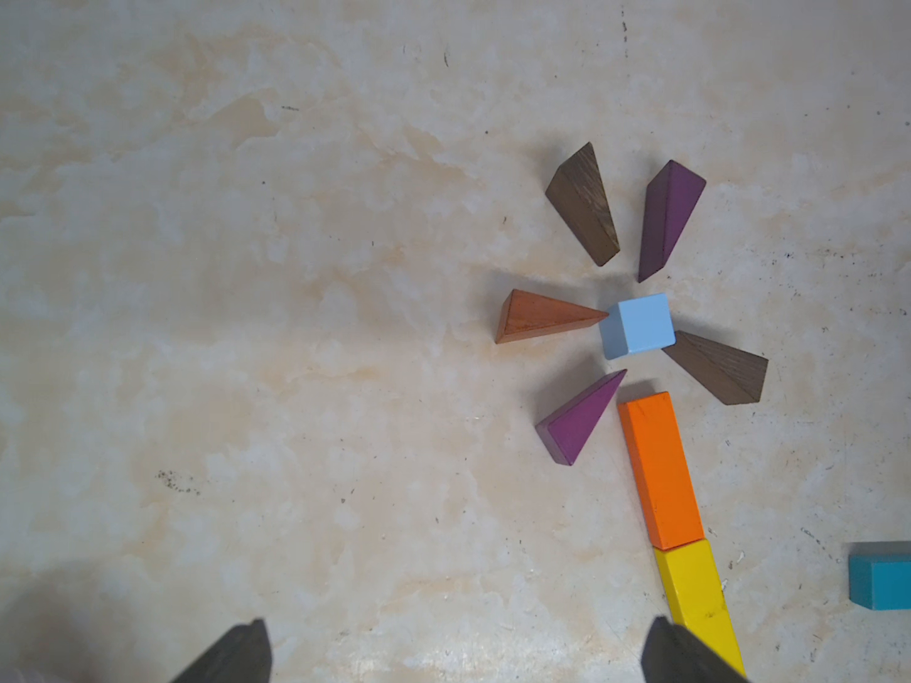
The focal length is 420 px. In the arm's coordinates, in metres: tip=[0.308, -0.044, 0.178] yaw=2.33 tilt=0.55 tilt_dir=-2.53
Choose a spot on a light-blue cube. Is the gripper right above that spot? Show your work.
Light-blue cube: pixel (638, 328)
Where the gripper would land: (421, 509)
Gap right in the picture ≈ 0.125 m
Gap up in the picture ≈ 0.101 m
Picture right, in the arm's axes = (cos(yaw), sin(yaw)) = (cos(2.33), sin(2.33)) = (-0.688, 0.725)
Picture up, in the arm's axes = (-sin(yaw), cos(yaw)) = (-0.725, -0.688)
Move = gap right · picture right + gap up · picture up = 0.125 · (-0.688, 0.725) + 0.101 · (-0.725, -0.688) = (-0.159, 0.021) m
Goal = tip + move = (0.308, -0.044) + (-0.159, 0.021) = (0.149, -0.023) m
Distance to move = √((-0.159)² + 0.021²) = 0.160 m
Lined up (within 0.02 m)? 0.160 ≥ 0.02, so no
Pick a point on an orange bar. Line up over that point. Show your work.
Orange bar: pixel (650, 422)
Where the gripper would land: (421, 509)
Gap right in the picture ≈ 0.140 m
Gap up in the picture ≈ 0.050 m
Picture right, in the arm's axes = (cos(yaw), sin(yaw)) = (cos(2.33), sin(2.33)) = (-0.688, 0.725)
Picture up, in the arm's axes = (-sin(yaw), cos(yaw)) = (-0.725, -0.688)
Move = gap right · picture right + gap up · picture up = 0.140 · (-0.688, 0.725) + 0.050 · (-0.725, -0.688) = (-0.133, 0.067) m
Goal = tip + move = (0.308, -0.044) + (-0.133, 0.067) = (0.175, 0.023) m
Distance to move = √((-0.133)² + 0.067²) = 0.149 m
Lined up already (within 0.02 m)? 0.149 ≥ 0.02, so no
